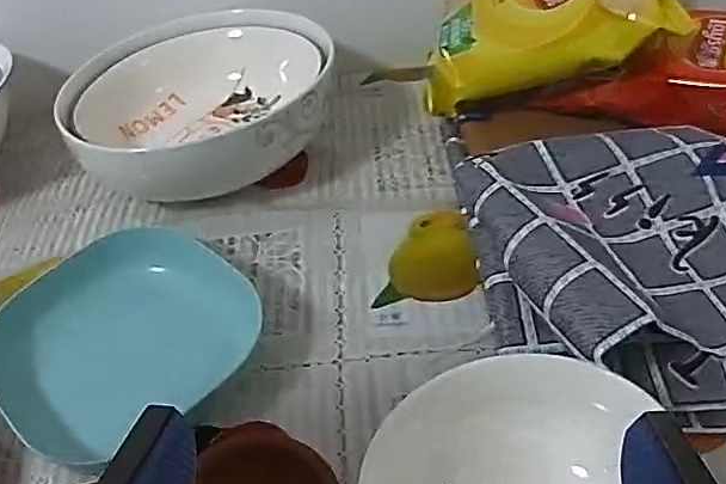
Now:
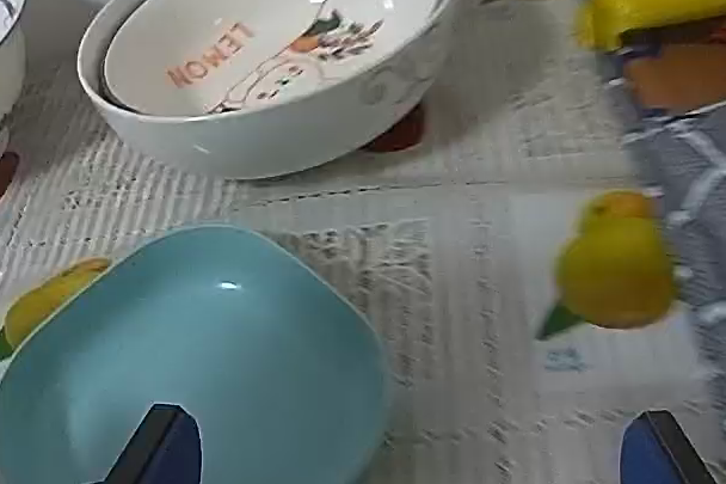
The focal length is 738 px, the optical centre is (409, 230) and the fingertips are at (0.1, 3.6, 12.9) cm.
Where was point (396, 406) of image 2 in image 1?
[269, 347]
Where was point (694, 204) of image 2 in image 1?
[479, 209]
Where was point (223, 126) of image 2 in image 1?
[160, 156]
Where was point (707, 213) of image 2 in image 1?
[487, 213]
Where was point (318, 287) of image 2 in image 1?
[222, 267]
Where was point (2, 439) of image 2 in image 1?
out of view
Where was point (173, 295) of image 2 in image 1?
[117, 276]
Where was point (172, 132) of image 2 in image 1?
[122, 160]
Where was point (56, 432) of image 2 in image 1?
[28, 372]
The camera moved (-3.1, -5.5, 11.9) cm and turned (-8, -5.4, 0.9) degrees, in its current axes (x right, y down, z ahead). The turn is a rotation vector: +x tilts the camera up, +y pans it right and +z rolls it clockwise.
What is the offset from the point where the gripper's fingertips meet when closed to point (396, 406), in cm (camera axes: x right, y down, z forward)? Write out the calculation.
In image 1: (269, 347)
Lens distortion: small
With the camera's turn undone = (269, 347) rotated by (8, 5.4, -0.9) degrees = (342, 244)
Disparity in y = 244 - 406 = -162 px
Pixels from centre = 244 - 230 = 14 px
Depth = (focal length * move down - pixels from centre * move ahead) / disparity = (738 * (-5.5) - 14 * 11.9) / (-162) = (-4059 - 166.6) / (-162) = -4225.6 / (-162) = 26.1 cm
Right of the camera = (x - centre x) * depth / focal length = (396 - 409) * 26.1 / 738 = -0.5 cm
Down from the camera = (y - centre y) * depth / focal length = (406 - 230) * 26.1 / 738 = 6.2 cm
From the fingertips = (right, down, depth) - fingertips = (-0.5, 6.2, 26.1) - (0.1, 3.6, 12.9) = (-0.6, 2.6, 13.2) cm
Between the fingers? no
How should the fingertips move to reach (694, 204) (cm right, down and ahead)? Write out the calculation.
In image 1: (479, 209)
Lens distortion: too large to triangulate
Depth by eye ≈ 25.1 cm
Right of the camera ≈ 10.2 cm
Down from the camera ≈ -0.9 cm
From the fingertips = (right, down, depth) - fingertips = (10.2, -0.9, 25.1) - (0.1, 3.6, 12.9) = (10.1, -4.5, 12.2) cm
Between the fingers? no
